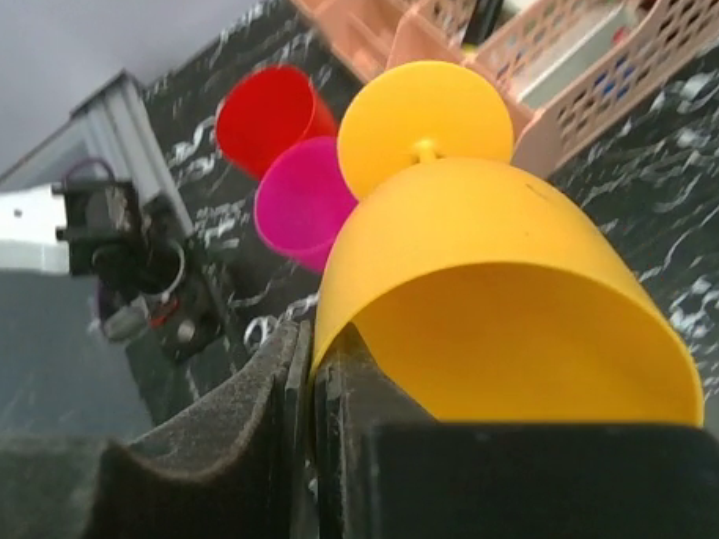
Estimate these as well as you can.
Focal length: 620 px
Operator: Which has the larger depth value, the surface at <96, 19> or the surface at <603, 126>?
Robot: the surface at <96, 19>
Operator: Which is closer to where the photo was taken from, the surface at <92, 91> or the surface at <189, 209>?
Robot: the surface at <189, 209>
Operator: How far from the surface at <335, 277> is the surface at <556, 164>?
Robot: around 0.424 m
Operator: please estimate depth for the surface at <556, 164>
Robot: around 0.522 m
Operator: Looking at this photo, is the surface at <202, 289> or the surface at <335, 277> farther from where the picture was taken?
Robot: the surface at <202, 289>
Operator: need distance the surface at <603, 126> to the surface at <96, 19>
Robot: around 0.576 m
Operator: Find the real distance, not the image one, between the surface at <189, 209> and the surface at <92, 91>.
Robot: around 0.257 m
